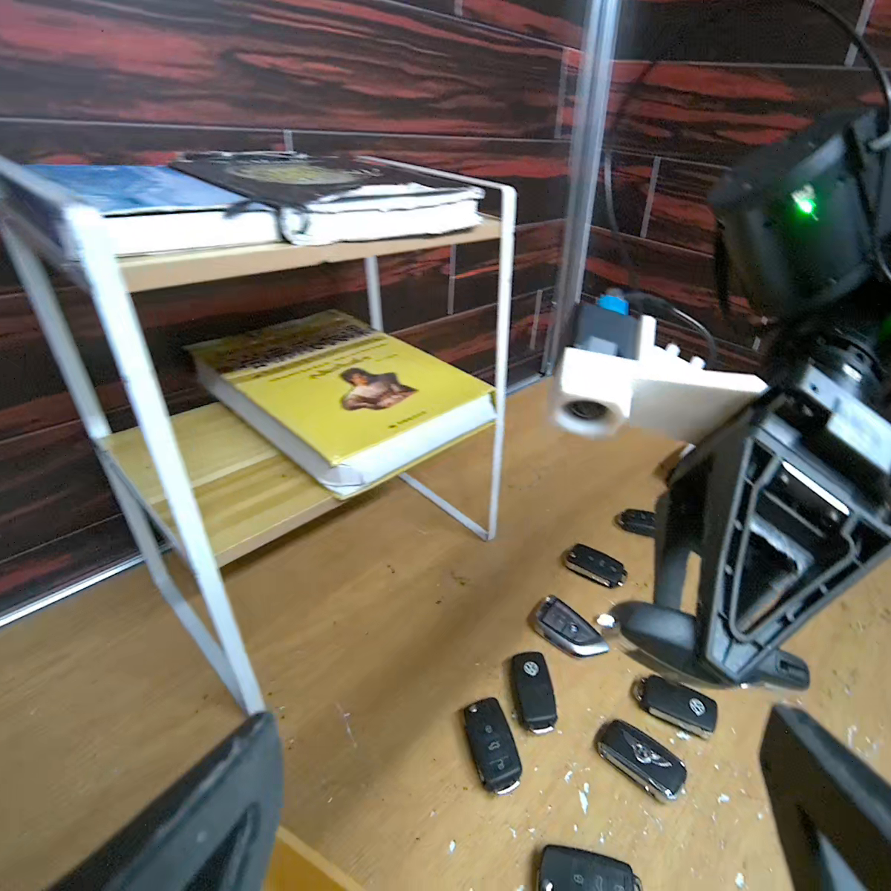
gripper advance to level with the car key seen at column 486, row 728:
20.2 cm
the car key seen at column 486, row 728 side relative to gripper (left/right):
left
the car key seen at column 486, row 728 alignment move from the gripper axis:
2.4 cm to the left, 28.0 cm down
